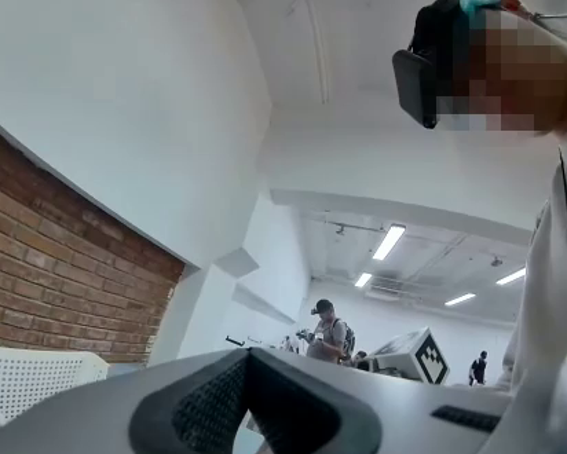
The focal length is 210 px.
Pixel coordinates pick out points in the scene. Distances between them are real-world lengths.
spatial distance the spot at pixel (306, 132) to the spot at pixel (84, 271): 1.8 meters.
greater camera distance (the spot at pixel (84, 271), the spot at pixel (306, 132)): The spot at pixel (306, 132).
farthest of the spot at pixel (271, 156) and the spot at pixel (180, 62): The spot at pixel (271, 156).
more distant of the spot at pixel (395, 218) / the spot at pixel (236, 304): The spot at pixel (236, 304).
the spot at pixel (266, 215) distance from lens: 1.5 meters.
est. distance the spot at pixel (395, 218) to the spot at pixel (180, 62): 1.6 meters.
